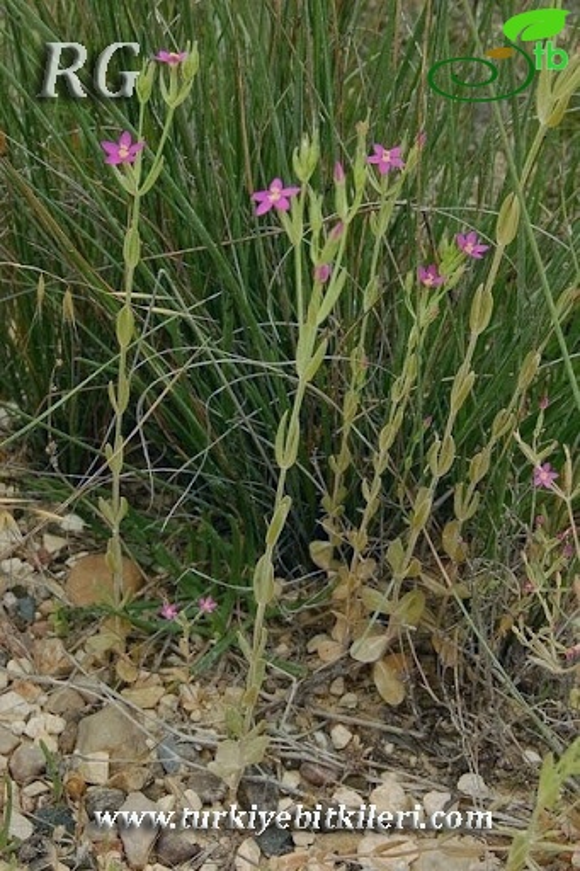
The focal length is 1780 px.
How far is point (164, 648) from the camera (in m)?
0.58
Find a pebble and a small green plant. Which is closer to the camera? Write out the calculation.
Pebble: pixel (111, 735), depth ≈ 55.8 cm
Small green plant: pixel (130, 256), depth ≈ 49.6 cm
Compare the depths: 49.6 < 55.8
Answer: small green plant
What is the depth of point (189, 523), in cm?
62.1
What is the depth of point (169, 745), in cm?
55.6
